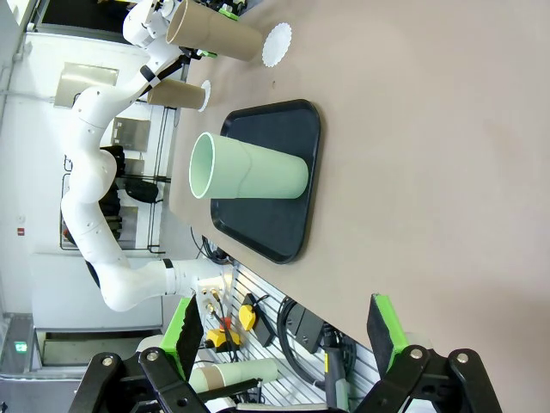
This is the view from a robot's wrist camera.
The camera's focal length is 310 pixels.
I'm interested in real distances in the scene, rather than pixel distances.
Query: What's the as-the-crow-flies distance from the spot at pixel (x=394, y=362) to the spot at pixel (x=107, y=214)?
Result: Looks like 419.2 centimetres.
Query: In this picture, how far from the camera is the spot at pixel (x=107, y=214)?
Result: Depth: 364.8 centimetres.
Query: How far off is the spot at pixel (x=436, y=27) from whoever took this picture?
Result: 28.2 centimetres from the camera.
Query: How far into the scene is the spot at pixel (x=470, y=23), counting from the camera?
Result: That's 24.6 centimetres.
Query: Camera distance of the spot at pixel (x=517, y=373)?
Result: Maybe 20.1 centimetres.
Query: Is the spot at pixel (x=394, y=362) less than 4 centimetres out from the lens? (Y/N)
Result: N.
